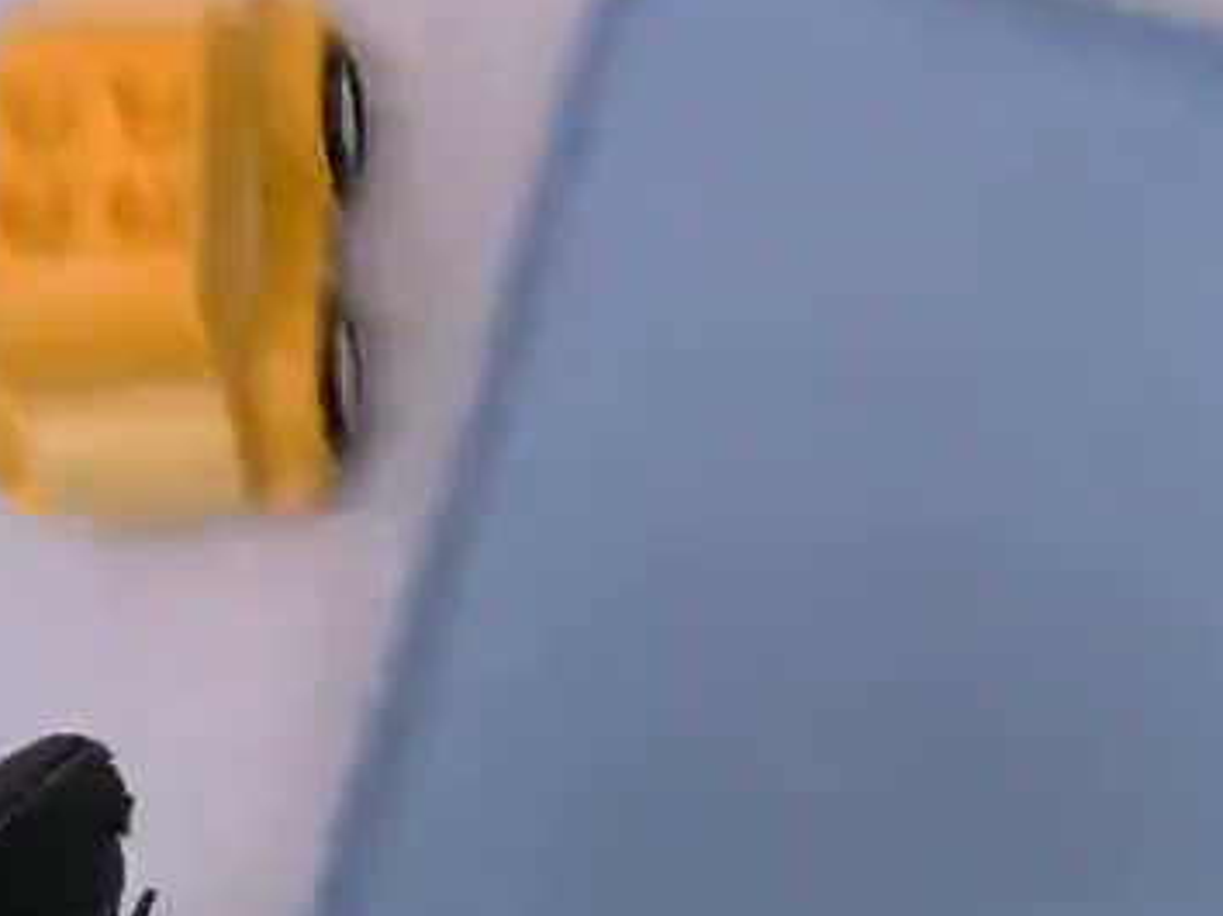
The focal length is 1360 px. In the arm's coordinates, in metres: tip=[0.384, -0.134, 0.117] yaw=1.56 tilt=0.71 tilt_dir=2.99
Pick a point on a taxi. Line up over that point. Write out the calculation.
Taxi: at (157, 247)
Spot straight below the gripper: (672, 712)
Gap right in the picture ≈ -0.082 m
Gap up in the picture ≈ 0.072 m
Picture right, in the arm's axes = (cos(yaw), sin(yaw)) = (cos(1.56), sin(1.56)) = (0.011, 1.000)
Picture up, in the arm's axes = (-sin(yaw), cos(yaw)) = (-1.000, 0.011)
Move = gap right * picture right + gap up * picture up = -0.082 * (0.011, 1.000) + 0.072 * (-1.000, 0.011) = (-0.073, -0.081) m
Goal = tip + move = (0.384, -0.134) + (-0.073, -0.081) = (0.311, -0.215) m
Length of the move = sqrt((-0.073)^2 + (-0.081)^2) = 0.109 m
Lined up already (within 0.02 m)? 0.109 >= 0.02, so no
